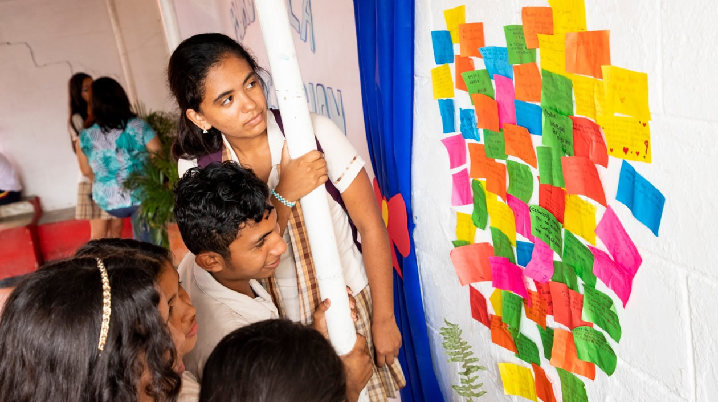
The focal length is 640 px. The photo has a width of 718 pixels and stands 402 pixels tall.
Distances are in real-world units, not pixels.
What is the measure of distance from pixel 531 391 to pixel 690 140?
81cm

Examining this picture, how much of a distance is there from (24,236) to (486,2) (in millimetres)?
5502

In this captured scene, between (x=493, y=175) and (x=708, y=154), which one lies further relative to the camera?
(x=493, y=175)

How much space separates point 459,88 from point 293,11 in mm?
1243

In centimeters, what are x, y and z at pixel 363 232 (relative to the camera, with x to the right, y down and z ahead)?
(1, 8, 158)

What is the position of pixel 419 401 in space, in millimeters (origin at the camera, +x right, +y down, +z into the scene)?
(191, 630, 2004)

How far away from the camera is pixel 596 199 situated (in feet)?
3.90

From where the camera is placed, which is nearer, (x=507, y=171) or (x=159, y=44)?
(x=507, y=171)

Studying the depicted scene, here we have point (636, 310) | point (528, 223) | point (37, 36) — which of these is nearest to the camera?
point (636, 310)

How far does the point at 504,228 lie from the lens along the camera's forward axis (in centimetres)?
150

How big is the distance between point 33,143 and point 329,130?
5970 millimetres

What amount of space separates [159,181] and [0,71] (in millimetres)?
3399

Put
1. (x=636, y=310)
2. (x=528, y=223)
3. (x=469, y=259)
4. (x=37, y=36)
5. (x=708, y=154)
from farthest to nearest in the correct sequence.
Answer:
(x=37, y=36)
(x=469, y=259)
(x=528, y=223)
(x=636, y=310)
(x=708, y=154)

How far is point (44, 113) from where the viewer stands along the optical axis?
646 centimetres

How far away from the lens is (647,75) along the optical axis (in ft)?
3.35

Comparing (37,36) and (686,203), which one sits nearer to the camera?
(686,203)

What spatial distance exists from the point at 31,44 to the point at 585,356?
6.52 m

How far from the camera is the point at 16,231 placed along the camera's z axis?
5.69 metres

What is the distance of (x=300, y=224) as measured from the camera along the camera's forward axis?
158cm

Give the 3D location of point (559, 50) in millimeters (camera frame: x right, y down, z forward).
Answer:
(368, -276, 1168)

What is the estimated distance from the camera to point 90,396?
1011 mm

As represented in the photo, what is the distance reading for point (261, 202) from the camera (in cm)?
139

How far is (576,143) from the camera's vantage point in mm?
1194
